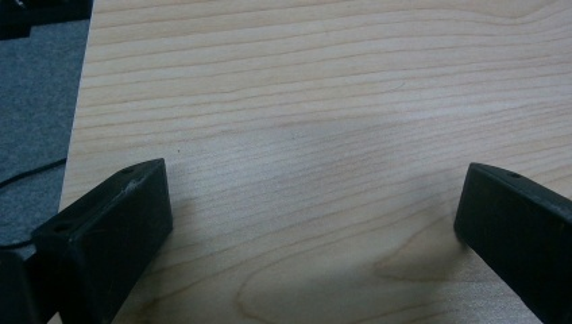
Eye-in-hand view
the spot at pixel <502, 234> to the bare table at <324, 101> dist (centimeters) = 7.6
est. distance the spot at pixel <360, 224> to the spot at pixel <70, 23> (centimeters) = 124.7
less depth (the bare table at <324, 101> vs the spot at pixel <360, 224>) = spot at pixel <360, 224>
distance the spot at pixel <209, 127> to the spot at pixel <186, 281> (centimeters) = 5.7
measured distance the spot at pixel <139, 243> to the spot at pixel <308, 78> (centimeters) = 9.0
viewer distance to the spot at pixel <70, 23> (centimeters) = 97.3
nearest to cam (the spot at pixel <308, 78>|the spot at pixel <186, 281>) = spot at pixel <186, 281>
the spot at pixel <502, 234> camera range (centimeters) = 7.0
